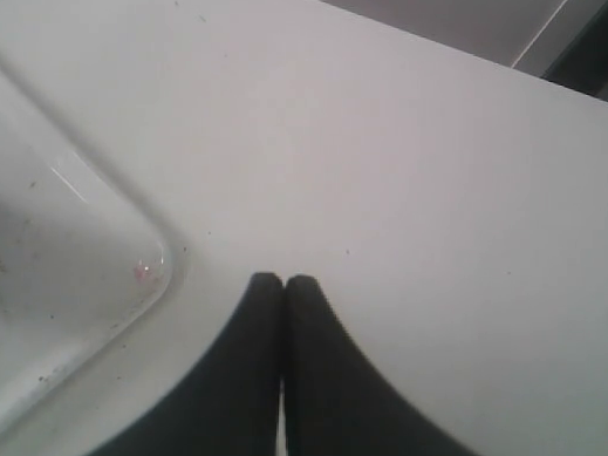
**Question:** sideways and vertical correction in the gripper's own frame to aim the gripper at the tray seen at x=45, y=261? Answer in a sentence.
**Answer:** You'd move 132 millimetres left and 92 millimetres down.

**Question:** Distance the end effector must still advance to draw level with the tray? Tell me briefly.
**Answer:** Something like 188 millimetres.

